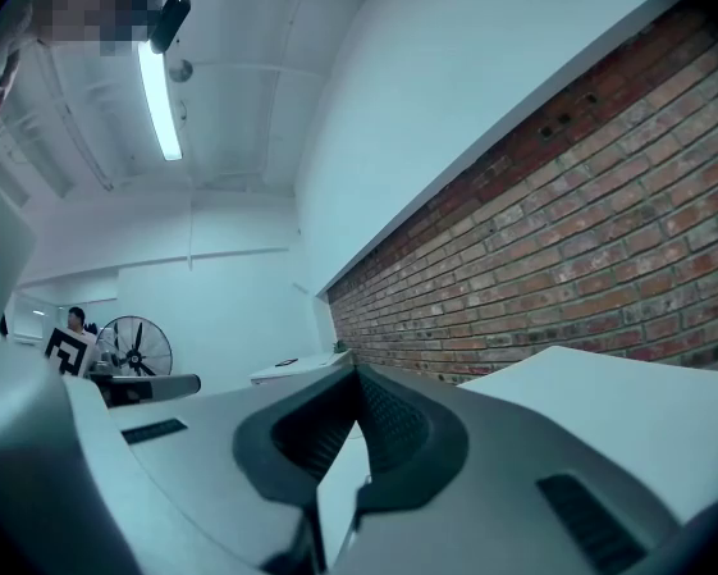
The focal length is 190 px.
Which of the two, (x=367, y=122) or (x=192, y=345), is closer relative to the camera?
(x=367, y=122)

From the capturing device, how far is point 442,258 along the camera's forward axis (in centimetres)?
82.3

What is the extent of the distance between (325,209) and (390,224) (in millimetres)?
919

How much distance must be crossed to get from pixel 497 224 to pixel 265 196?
9.576ft

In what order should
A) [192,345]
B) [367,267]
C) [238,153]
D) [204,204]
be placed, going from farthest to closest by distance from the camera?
[204,204]
[238,153]
[192,345]
[367,267]

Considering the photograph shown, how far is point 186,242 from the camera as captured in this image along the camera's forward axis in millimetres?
1856

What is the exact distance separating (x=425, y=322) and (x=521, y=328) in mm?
478

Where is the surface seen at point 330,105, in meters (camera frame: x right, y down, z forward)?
(-0.246, -1.547, 1.238)

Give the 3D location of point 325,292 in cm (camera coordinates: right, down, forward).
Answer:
(-41.2, 6.5, 236.8)

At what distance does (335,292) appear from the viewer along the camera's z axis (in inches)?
81.96

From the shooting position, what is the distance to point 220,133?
1484 millimetres

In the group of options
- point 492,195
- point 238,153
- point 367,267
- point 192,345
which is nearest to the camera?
point 492,195

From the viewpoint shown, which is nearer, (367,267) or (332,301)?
(367,267)

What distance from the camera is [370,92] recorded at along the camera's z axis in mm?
796

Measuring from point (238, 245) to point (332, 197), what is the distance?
1.494 meters

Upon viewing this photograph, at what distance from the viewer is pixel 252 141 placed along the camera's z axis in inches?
68.18

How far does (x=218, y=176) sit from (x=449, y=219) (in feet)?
9.482

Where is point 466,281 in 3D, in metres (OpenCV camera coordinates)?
(0.441, -0.022, 0.732)

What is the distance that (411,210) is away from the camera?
32.82 inches

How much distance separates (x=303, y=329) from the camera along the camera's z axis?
7.370 feet

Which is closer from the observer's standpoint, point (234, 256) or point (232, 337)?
point (232, 337)

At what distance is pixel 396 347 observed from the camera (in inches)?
48.62

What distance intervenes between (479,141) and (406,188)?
1.169ft
